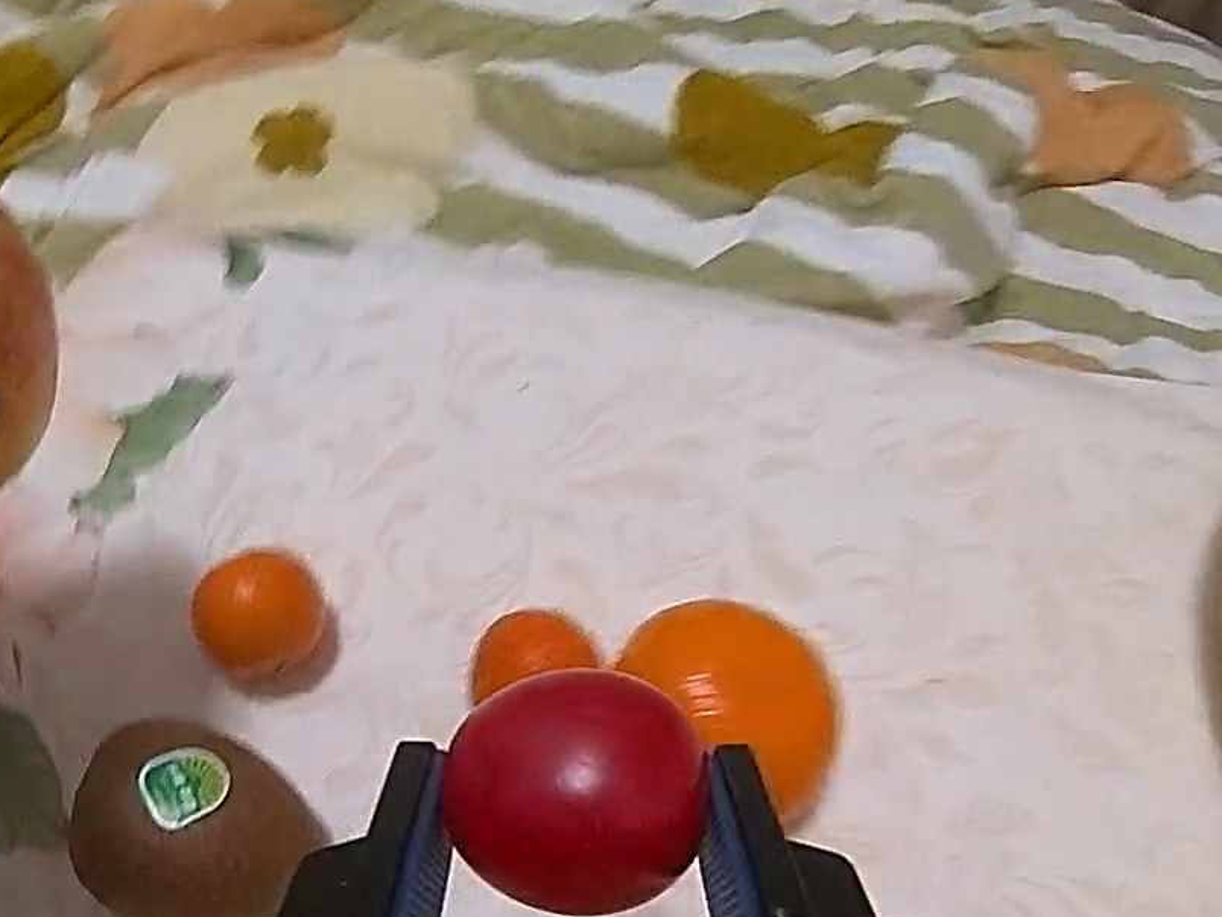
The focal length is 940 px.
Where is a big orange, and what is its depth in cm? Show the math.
Location: (747, 679)
Opposite edges: (666, 610), (828, 764)
Apparent size = √((828 − 666)² + (764 − 610)²) = 224 px
True size ≈ 5.3 cm
Distance from the camera = focal length × true size ÷ apparent size = 940 × 5.3 ÷ 224 = 22.2 cm
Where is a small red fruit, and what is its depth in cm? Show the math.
Location: (569, 794)
Opposite edges: (441, 792), (702, 792)
Apparent size = 702 − 441 = 261 px
True size ≈ 3.0 cm
Distance from the camera = focal length × true size ÷ apparent size = 940 × 3.0 ÷ 261 = 10.8 cm
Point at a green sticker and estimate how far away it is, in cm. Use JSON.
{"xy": [181, 788], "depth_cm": 19.6}
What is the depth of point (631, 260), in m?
0.603
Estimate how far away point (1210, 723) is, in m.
0.239
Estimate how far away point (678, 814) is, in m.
0.103
